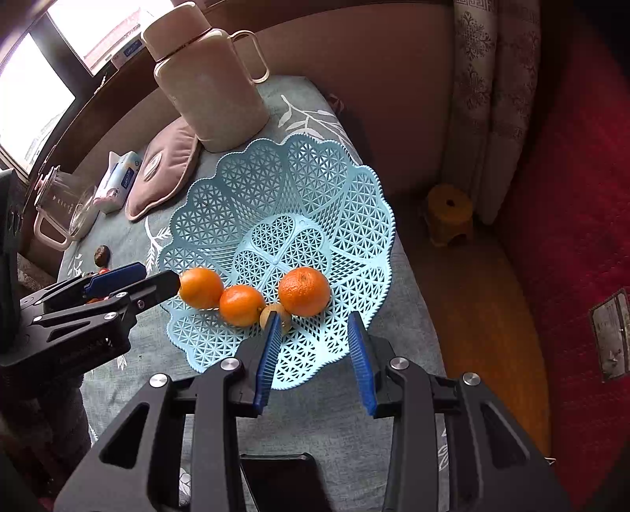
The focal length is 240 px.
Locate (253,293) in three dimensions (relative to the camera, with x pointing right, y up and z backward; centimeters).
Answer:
(-4.8, -2.8, -19.3)

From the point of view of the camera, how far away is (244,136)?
32.4 cm

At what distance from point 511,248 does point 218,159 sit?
1034 millimetres

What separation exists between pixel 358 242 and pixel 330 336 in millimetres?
79

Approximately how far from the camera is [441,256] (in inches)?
34.28

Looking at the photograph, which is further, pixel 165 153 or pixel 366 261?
pixel 165 153

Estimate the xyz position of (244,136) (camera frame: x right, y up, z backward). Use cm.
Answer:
(-10.3, 18.6, -32.4)

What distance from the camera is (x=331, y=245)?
221 mm

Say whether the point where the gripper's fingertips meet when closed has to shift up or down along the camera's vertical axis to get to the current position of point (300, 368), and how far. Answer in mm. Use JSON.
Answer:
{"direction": "down", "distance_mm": 36}

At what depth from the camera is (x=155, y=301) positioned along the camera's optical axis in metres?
0.131

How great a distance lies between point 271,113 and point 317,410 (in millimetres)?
408

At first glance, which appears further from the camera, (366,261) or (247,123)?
(247,123)

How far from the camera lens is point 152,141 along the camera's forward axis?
38.6 centimetres

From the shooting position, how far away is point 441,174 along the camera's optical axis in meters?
0.890

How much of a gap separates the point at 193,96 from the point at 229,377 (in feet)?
1.118

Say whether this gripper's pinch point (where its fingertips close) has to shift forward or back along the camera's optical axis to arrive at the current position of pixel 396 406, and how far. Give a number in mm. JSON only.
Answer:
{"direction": "back", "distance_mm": 65}

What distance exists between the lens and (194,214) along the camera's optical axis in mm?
232

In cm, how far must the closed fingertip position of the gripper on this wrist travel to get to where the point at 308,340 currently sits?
5.5

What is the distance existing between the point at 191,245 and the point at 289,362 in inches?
6.17

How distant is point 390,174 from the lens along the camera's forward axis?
0.849 meters

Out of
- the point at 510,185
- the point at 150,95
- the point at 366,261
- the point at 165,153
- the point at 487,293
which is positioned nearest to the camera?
the point at 366,261

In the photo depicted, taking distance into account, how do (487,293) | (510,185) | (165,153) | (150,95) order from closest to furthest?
(165,153) → (150,95) → (510,185) → (487,293)

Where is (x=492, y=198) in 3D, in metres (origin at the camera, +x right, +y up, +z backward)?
(0.666, 0.222, -0.697)

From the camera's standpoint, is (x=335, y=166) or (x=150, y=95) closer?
(x=335, y=166)

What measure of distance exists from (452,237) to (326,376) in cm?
88.2

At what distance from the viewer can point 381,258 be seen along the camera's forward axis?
0.164 metres

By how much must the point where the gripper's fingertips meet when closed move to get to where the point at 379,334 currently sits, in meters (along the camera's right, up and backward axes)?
(0.051, -0.023, -0.050)
